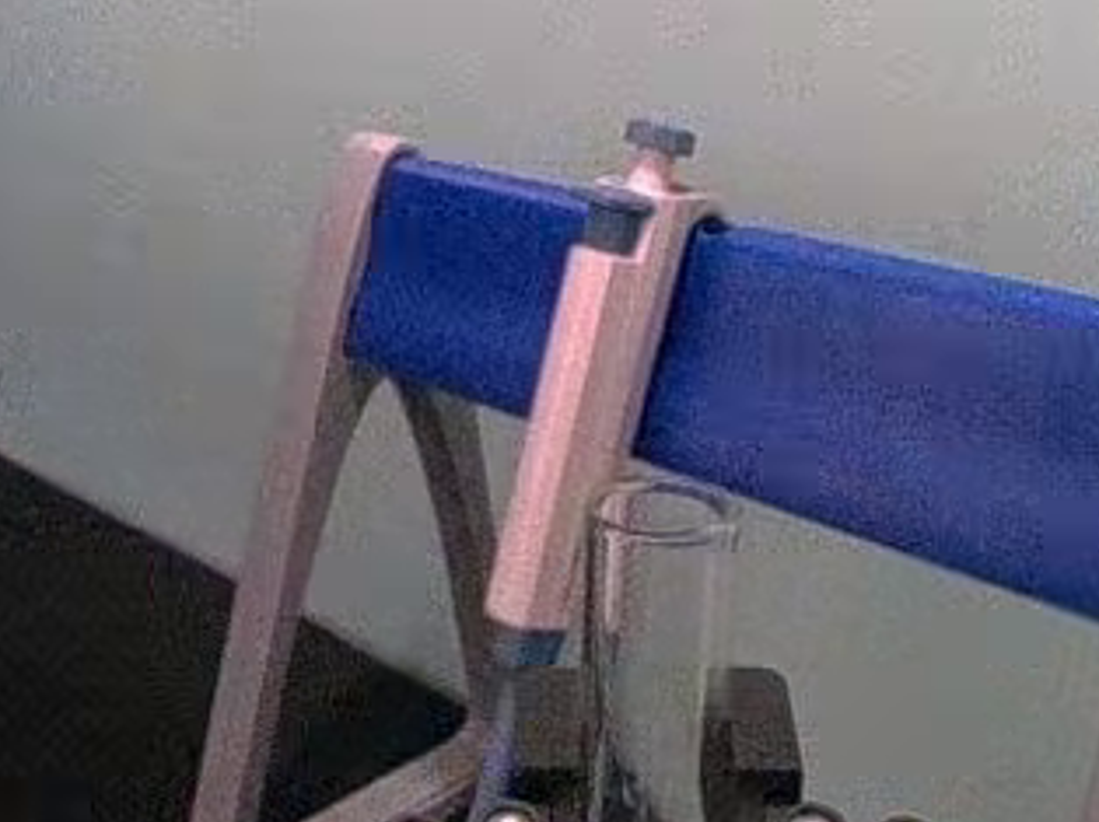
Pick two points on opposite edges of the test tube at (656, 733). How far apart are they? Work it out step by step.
Physical span ≈ 1.4 cm
Edges: (584, 730), (714, 737)
Span in pixels = √((714 - 584)² + (737 - 730)²) = 130 px
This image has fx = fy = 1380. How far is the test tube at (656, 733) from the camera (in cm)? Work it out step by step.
Depth = focal length · physical span / span in pixels = 1380 · 1.4 / 130 = 14.9 cm
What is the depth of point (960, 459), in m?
0.320
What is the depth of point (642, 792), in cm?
14.4
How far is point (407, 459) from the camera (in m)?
0.631
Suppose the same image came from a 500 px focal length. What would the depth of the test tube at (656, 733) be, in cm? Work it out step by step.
Depth = focal length · physical span / span in pixels = 500 · 1.4 / 130 = 5.4 cm
